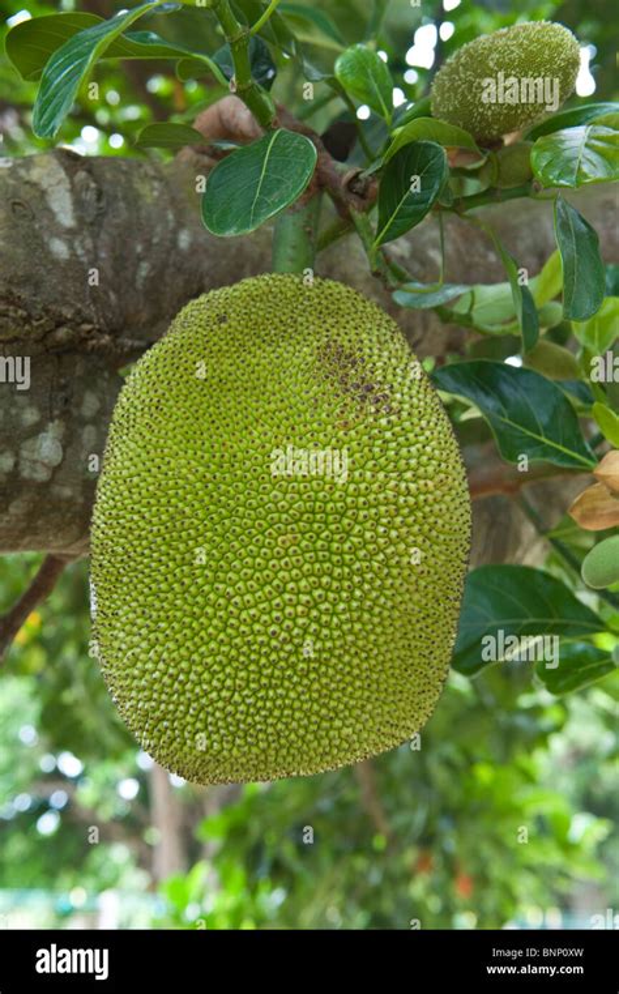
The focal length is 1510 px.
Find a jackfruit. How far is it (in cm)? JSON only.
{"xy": [276, 537], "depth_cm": 93.8}
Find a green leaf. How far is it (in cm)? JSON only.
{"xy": [67, 26], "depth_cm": 103.3}
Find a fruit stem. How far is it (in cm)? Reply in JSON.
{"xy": [297, 237], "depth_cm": 109.9}
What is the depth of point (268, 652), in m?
0.926
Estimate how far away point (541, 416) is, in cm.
115.8
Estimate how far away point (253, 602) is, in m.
0.929
